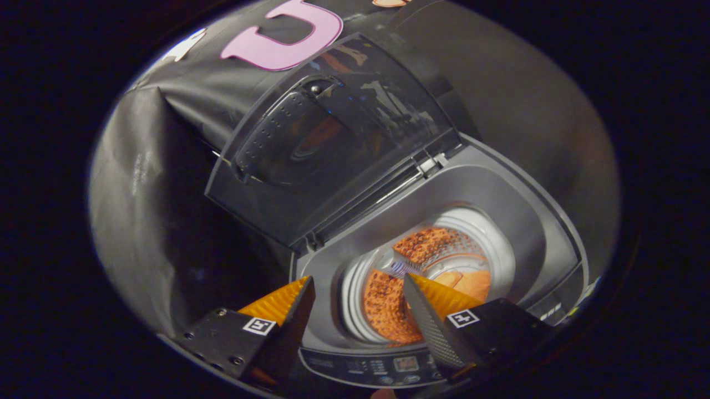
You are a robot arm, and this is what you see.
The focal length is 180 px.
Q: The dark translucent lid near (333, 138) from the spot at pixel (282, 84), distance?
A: Just about 10 centimetres.
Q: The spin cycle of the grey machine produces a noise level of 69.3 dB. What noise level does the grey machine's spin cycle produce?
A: Its spin cycle produces 69.3 dB.
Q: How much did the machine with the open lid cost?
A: The photo can't tell.
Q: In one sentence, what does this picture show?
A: A two-fingered gripper is held over an open grey top-loading machine with orange patterned material in its drum.
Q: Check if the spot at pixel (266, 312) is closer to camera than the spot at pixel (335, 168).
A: Yes.
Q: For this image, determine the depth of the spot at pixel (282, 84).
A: I'd estimate 15 centimetres.
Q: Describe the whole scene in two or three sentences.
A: A round, fisheye-like view shows a grey top-loading machine with its dark see-through lid open and orange patterned material visible inside the drum. Two gripper fingers with yellow-orange parts and black-and-white square markers reach in from the bottom. Behind the machine is a dark, creased surface with a pink-purple U-shaped figure on it.
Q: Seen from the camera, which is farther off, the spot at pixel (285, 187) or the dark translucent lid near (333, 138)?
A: My answer is the spot at pixel (285, 187).
